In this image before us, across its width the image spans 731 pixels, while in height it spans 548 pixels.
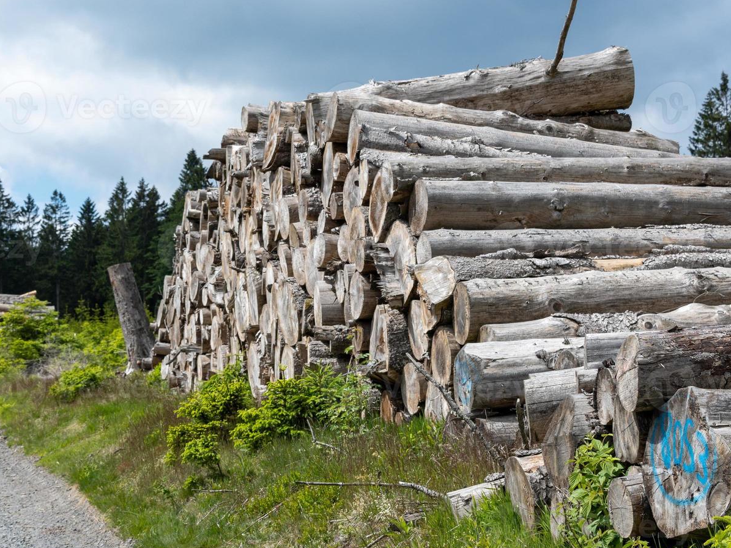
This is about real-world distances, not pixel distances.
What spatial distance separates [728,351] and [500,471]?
165 cm

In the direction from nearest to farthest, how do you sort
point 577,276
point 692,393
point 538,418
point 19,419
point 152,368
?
1. point 692,393
2. point 538,418
3. point 577,276
4. point 19,419
5. point 152,368

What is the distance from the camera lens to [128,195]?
65.0 meters

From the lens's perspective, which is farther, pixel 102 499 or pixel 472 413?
pixel 102 499

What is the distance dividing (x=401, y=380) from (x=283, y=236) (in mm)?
3110

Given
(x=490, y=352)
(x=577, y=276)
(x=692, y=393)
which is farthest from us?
(x=577, y=276)

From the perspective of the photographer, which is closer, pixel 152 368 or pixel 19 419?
pixel 19 419

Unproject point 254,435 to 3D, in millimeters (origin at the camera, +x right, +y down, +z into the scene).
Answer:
(-1094, 1593, 6540)

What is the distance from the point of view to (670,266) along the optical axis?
5673 mm

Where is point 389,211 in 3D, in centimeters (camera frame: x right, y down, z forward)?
(23, -57, 601)

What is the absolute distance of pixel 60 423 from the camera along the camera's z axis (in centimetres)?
1119

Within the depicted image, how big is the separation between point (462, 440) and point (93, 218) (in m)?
67.5

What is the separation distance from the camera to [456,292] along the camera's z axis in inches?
196

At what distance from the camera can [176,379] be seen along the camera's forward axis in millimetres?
13207

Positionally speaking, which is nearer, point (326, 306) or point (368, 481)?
point (368, 481)

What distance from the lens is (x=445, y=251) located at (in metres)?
5.39

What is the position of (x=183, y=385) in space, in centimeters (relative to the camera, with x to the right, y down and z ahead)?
(-359, 220, 1313)

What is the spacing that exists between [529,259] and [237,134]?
8027 mm

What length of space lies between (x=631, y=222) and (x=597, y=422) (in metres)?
3.85

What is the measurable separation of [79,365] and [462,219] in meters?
11.7

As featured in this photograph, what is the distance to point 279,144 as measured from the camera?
27.7ft

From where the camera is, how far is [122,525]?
6261 millimetres

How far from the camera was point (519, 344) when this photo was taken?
456 centimetres
